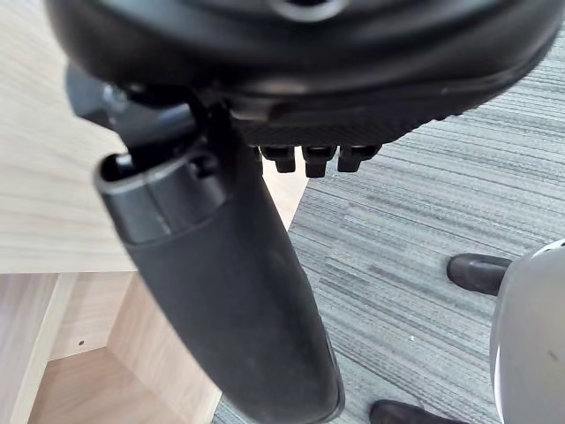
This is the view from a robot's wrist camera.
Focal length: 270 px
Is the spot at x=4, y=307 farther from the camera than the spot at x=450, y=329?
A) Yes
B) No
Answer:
B) No
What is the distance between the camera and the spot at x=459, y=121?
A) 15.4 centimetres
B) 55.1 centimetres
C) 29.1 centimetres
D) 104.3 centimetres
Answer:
B) 55.1 centimetres
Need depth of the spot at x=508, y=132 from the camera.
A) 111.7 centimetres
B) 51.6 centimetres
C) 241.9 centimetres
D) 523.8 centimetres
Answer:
B) 51.6 centimetres
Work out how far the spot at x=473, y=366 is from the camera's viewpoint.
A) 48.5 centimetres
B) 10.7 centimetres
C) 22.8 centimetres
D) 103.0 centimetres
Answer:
A) 48.5 centimetres
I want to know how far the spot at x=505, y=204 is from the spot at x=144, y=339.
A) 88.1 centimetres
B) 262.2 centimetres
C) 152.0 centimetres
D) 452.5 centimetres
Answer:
A) 88.1 centimetres
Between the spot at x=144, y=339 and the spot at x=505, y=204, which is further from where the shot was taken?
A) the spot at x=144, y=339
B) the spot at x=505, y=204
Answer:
A) the spot at x=144, y=339
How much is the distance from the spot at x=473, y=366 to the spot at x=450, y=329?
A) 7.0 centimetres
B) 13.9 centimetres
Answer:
A) 7.0 centimetres
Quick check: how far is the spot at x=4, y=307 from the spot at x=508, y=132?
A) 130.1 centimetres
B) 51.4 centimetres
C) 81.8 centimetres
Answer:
C) 81.8 centimetres
